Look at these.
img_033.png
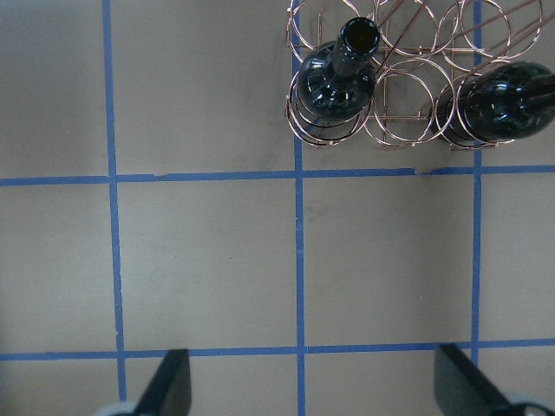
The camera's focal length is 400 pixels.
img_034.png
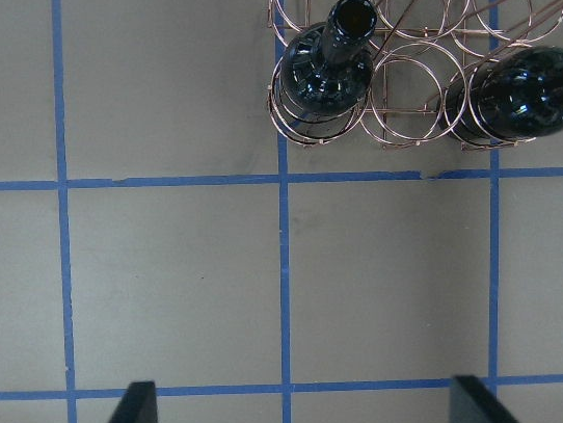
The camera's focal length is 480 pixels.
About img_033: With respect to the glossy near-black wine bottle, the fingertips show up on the left side of the frame.
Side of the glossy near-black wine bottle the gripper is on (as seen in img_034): left
